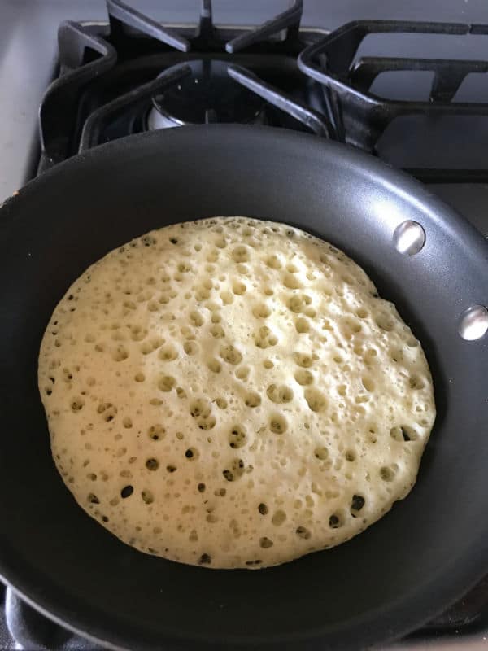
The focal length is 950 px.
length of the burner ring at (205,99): 8.5 cm
